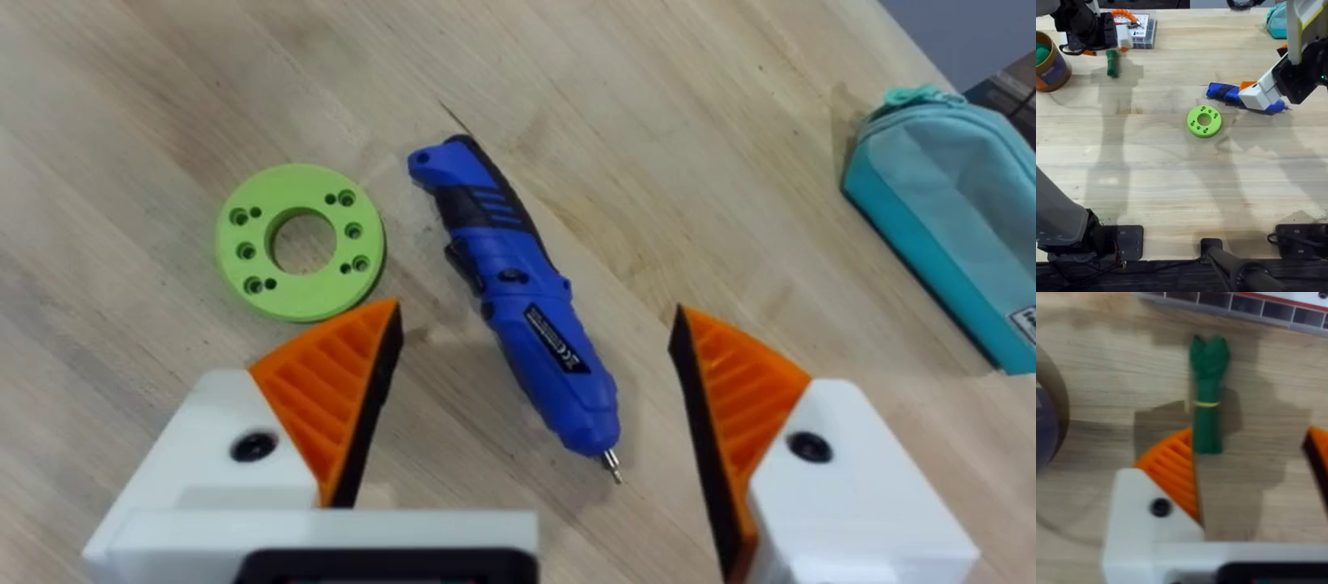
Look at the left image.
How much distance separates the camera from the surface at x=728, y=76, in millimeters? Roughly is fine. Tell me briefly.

The depth is 413 mm.

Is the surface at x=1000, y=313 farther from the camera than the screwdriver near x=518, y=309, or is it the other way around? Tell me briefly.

The surface at x=1000, y=313.

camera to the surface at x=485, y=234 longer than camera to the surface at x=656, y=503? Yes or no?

No.

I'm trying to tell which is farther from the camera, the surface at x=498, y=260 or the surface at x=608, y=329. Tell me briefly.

The surface at x=608, y=329 is deeper.

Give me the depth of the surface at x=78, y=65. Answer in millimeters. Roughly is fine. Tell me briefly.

It's 319 mm away.

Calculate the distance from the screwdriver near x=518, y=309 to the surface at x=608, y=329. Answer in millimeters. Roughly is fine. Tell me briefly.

About 80 mm.

